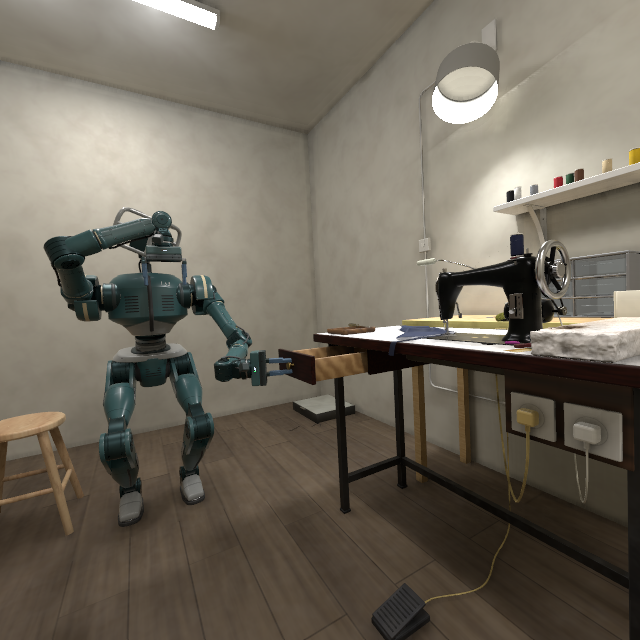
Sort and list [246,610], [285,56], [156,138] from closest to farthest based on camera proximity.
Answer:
[246,610] < [285,56] < [156,138]

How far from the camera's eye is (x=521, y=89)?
4.653ft

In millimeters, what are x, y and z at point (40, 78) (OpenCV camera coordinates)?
(-1818, -1571, 2118)

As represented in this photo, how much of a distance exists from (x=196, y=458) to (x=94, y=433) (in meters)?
1.329

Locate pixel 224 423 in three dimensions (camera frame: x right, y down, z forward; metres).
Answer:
(-0.744, 0.806, 2.538)

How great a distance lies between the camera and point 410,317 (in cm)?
208.0

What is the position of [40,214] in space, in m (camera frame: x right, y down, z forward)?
(-1.824, -0.689, 2.126)

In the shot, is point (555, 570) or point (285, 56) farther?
point (285, 56)

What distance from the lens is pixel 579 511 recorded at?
130.2 cm

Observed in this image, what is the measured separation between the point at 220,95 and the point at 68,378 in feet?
7.587

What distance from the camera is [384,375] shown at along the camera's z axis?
7.671 feet

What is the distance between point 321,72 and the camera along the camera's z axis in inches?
89.49

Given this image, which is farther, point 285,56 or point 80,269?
point 285,56

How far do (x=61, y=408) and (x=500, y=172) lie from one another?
296.0cm

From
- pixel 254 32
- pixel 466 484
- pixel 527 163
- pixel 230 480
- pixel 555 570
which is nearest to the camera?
pixel 555 570

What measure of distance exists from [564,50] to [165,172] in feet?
8.058

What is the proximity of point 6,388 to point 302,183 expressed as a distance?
8.822ft

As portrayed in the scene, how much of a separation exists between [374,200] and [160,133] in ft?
5.572

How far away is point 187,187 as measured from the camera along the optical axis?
256.4 cm

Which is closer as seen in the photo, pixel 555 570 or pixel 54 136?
pixel 555 570

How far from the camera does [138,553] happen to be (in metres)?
1.198

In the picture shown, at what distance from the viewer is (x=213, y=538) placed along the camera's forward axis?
125.6cm

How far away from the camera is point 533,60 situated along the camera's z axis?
137.0 cm
